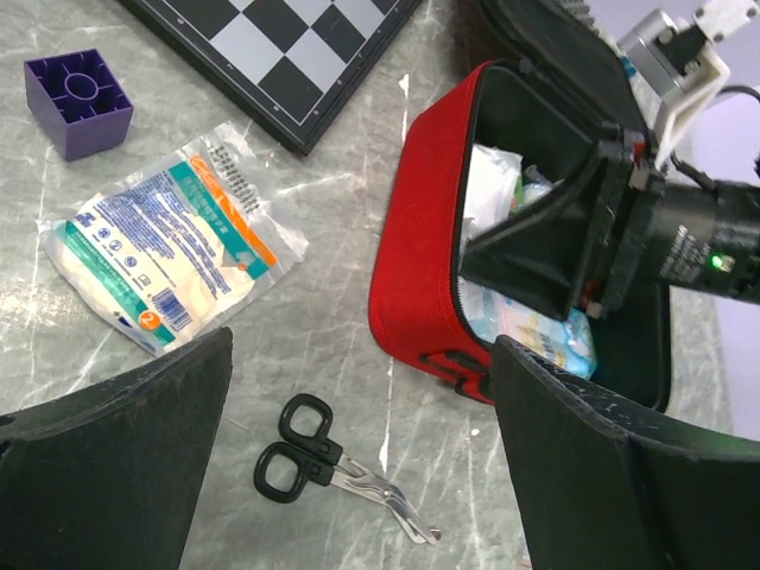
Prompt: Before I do anything, I need to know how wide the purple block seen at column 77, row 101 is.
A. 0.149 m
B. 0.081 m
C. 0.044 m
D. 0.273 m
Response: C

Prompt: Compute the depth of the scissors seen at column 321, row 462 in camera coordinates.
A. 0.150 m
B. 0.530 m
C. 0.282 m
D. 0.080 m
Response: C

Prompt: how far between the printed dressing packet seen at column 175, row 246 and the scissors seen at column 321, row 462
A. 0.153 m
B. 0.072 m
Response: A

